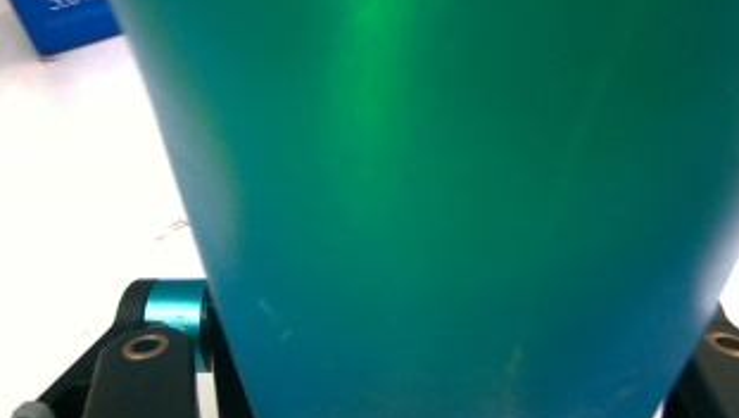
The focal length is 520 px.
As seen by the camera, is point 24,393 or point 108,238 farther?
point 108,238

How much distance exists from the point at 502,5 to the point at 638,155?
0.016 m

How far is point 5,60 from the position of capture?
318 millimetres

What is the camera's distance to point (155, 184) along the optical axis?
23.2 centimetres

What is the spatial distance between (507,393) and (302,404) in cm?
2.5

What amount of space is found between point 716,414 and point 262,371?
55mm

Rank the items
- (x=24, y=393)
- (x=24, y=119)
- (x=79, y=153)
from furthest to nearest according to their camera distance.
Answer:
(x=24, y=119) → (x=79, y=153) → (x=24, y=393)

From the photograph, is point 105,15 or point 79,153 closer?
point 79,153

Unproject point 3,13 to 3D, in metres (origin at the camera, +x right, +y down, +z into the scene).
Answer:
(-0.269, -0.144, 0.369)

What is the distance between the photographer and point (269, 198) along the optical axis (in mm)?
45

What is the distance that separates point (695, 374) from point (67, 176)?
253mm

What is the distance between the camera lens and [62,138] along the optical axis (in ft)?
0.849

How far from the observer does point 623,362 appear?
0.056 metres

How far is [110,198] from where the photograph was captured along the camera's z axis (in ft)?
0.741

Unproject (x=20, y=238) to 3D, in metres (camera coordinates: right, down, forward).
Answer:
(-0.147, 0.013, 0.210)

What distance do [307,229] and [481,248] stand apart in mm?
15

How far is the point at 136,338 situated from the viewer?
0.073 meters

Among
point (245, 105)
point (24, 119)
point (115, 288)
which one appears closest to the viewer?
point (245, 105)

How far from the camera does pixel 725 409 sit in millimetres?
62

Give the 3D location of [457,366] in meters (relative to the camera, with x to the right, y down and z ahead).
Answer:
(0.009, 0.016, 0.053)

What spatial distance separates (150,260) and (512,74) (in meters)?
0.193

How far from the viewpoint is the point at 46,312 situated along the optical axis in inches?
7.23
